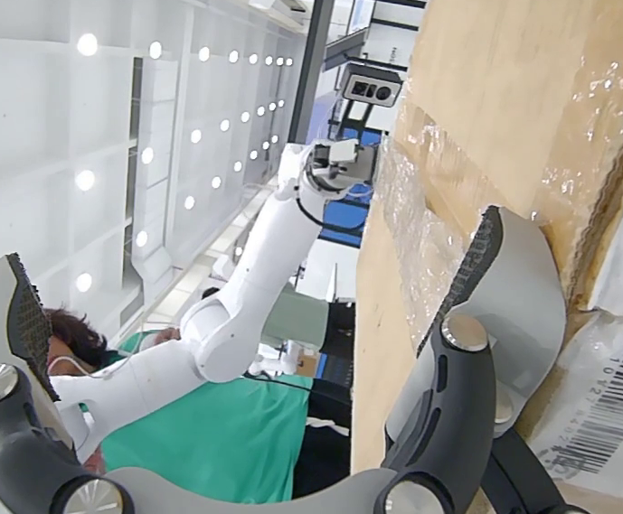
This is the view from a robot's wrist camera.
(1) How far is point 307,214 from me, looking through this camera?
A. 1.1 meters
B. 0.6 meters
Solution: B.
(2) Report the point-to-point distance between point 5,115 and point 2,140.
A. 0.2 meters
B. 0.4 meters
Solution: A.
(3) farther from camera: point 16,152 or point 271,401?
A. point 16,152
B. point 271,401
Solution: A.
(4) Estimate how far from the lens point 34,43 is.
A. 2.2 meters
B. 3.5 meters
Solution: B.
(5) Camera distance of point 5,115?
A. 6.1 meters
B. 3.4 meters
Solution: B.
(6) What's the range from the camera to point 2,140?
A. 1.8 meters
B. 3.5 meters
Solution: B.
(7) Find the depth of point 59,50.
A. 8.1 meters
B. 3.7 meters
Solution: B.
